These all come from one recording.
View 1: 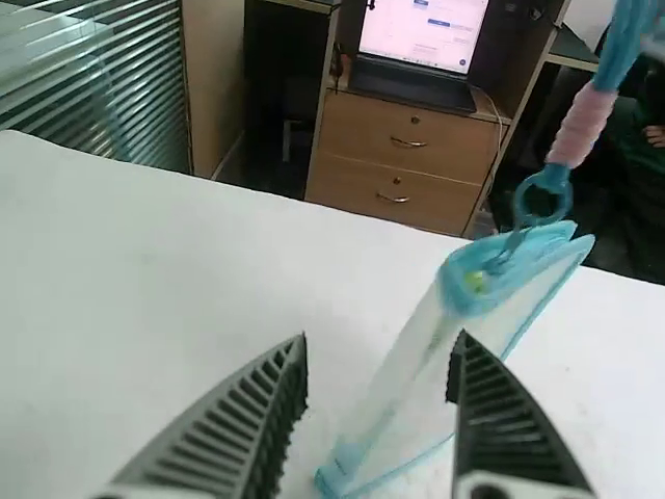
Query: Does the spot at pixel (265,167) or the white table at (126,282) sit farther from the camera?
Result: The spot at pixel (265,167).
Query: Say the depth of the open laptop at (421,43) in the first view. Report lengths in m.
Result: 1.33 metres.
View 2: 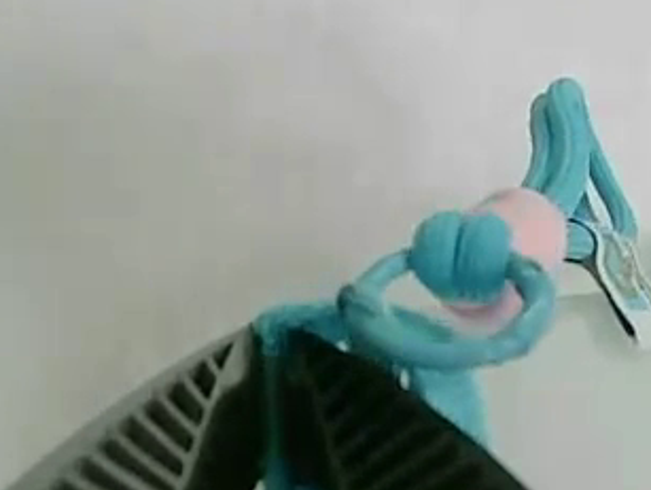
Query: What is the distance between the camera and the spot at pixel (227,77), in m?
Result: 0.29 metres.
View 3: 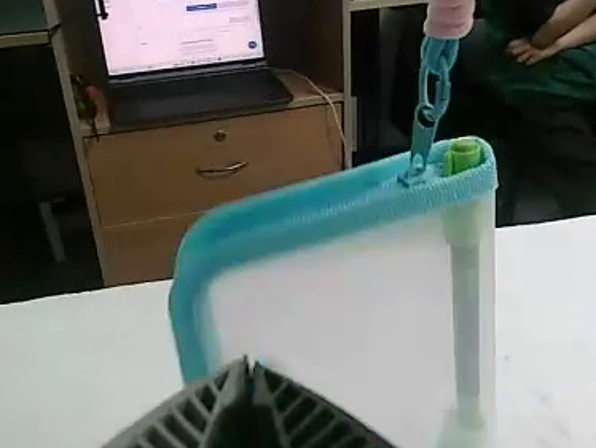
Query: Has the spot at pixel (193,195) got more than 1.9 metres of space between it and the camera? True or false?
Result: False.
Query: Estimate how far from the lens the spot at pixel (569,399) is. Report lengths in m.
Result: 0.46 metres.
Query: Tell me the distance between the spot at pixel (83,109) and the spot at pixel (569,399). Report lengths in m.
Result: 1.09 metres.
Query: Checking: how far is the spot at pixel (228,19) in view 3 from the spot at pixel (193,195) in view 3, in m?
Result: 0.38 metres.
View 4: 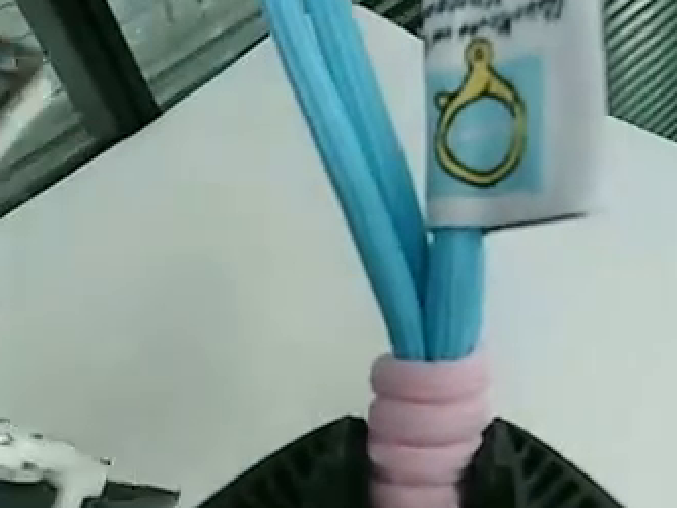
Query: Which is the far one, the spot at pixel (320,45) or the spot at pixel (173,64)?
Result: The spot at pixel (173,64).
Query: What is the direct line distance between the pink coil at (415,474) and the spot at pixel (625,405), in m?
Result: 0.34 metres.
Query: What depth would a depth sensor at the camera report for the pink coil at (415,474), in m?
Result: 0.12 metres.
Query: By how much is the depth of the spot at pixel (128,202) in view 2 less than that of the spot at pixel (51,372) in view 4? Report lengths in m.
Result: 0.26 metres.
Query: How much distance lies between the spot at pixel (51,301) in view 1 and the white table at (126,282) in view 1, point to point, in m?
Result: 0.06 metres.
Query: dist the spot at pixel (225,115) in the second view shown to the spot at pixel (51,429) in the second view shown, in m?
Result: 0.10 metres.
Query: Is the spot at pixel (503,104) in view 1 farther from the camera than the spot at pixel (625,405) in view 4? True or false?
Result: True.
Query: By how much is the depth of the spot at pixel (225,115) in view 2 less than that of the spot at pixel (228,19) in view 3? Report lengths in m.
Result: 1.19 metres.
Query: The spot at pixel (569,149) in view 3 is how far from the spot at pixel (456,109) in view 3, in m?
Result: 0.40 metres.
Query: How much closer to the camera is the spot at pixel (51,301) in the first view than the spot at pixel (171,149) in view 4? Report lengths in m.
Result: 0.26 metres.
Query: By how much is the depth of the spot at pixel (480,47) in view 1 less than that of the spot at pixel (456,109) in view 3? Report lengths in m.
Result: 0.74 metres.
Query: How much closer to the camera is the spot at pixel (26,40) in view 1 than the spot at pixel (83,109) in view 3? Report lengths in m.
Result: 0.66 metres.
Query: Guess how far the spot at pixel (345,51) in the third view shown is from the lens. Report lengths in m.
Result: 1.38 metres.
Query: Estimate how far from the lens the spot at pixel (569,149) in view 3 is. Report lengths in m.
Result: 1.75 metres.
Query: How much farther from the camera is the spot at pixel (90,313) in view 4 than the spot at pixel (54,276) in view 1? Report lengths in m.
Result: 0.15 metres.
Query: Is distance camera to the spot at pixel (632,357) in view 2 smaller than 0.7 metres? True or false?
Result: True.
